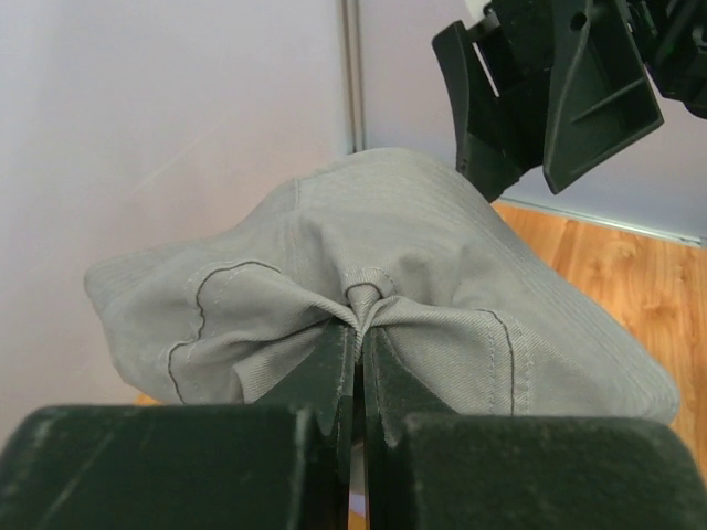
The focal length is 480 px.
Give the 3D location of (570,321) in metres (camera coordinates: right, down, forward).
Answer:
(0.081, 0.021, 0.175)

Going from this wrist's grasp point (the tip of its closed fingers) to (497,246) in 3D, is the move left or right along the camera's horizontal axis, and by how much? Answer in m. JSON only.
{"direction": "right", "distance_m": 0.054}

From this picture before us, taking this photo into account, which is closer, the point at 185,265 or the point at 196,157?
the point at 185,265

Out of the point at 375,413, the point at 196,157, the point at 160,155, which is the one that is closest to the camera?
the point at 375,413

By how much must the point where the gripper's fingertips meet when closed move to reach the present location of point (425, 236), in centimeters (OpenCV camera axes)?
(2.3, -3.0, 1.8)

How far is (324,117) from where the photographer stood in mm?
866

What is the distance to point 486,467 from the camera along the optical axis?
32 mm

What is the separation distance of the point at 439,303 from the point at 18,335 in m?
0.442

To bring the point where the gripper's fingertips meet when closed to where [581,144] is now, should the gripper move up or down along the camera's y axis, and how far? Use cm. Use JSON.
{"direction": "up", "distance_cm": 7.6}

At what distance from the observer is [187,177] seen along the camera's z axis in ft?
1.934

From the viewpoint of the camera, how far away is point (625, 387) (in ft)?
0.548

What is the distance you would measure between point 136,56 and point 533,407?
0.499 meters

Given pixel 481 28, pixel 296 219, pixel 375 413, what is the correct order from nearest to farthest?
pixel 375 413 → pixel 296 219 → pixel 481 28

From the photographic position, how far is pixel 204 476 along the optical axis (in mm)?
31

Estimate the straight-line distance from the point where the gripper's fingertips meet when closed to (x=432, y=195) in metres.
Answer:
0.063

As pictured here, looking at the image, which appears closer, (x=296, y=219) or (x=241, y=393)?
(x=241, y=393)

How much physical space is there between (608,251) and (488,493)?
0.809 metres

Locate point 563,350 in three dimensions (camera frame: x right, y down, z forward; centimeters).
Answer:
(7.1, 2.9, 15.8)

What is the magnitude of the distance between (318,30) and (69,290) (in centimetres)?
54.7

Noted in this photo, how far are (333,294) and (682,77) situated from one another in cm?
28.9

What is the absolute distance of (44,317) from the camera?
46.1 cm

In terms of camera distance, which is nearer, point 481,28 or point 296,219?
point 296,219

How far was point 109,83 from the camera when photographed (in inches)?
18.09

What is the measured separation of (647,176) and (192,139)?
0.723 meters

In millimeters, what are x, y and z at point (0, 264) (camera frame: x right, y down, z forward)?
(-303, 0, 410)

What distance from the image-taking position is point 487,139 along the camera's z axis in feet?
0.903

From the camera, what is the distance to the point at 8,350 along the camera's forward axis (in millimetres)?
435
